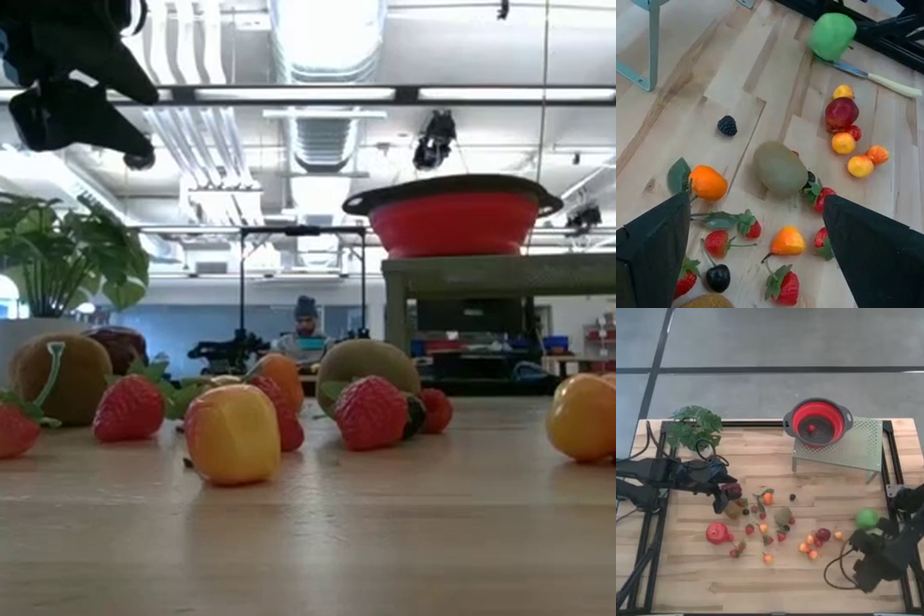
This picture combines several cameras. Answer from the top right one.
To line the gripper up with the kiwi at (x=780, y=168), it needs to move 44 mm to the right.
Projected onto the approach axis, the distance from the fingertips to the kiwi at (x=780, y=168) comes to 199 mm.
